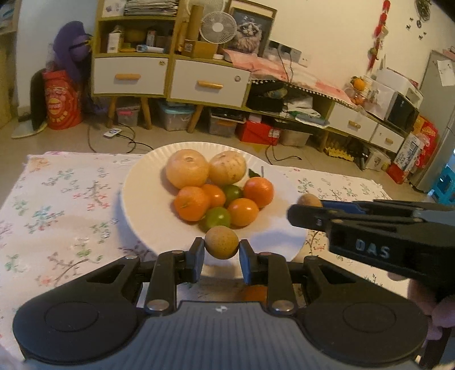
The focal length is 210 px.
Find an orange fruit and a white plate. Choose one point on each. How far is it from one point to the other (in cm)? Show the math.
Orange fruit: pixel (192, 203), depth ≈ 21.7 cm
White plate: pixel (147, 193), depth ≈ 22.5 cm
Difference across the image ≈ 5.2 cm
Depth difference = 22.5 − 21.7 = 0.8 cm
Distance = √(difference across the image² + depth difference²) = √(5.2² + 0.8²) = 5.3 cm
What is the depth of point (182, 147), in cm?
29.1
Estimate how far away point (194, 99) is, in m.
0.960
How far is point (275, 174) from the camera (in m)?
0.294
